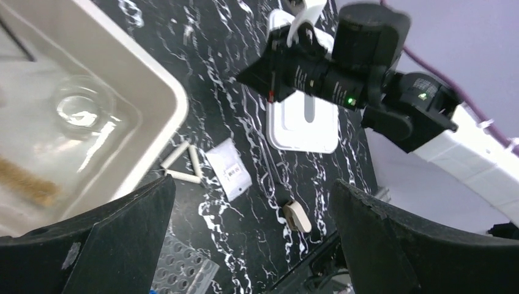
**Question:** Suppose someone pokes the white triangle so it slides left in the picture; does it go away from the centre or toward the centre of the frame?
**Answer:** away from the centre

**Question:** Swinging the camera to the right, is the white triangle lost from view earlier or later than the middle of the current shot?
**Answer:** earlier

